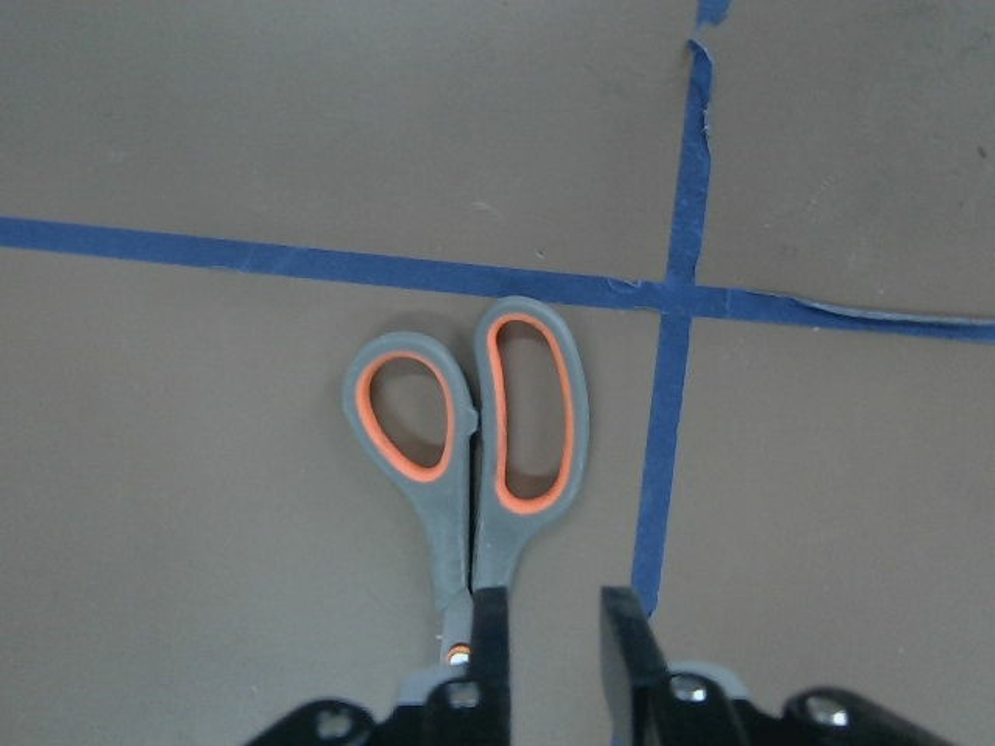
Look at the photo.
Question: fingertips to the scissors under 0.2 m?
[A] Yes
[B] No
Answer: [A]

